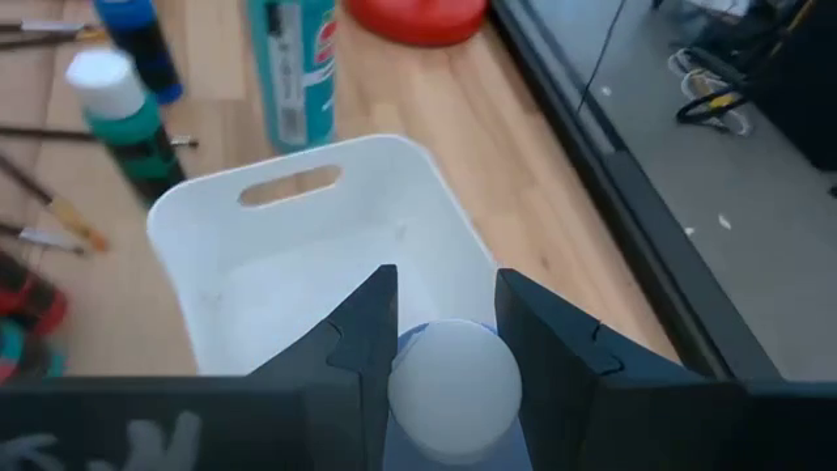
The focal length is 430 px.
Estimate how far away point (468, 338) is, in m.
0.09
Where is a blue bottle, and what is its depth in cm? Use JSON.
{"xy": [292, 24], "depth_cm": 22.6}
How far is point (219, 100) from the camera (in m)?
0.33
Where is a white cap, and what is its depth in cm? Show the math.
Position in the image: (102, 79)
Edge pixels: (80, 99), (134, 67)
Size in pixels = sqrt((134 - 80)^2 + (99 - 67)^2) = 63 px
Physical size: about 2.9 cm
Distance from the camera = focal length * physical size / size in pixels = 430 * 2.9 / 63 = 19.8 cm
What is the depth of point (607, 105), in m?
1.81
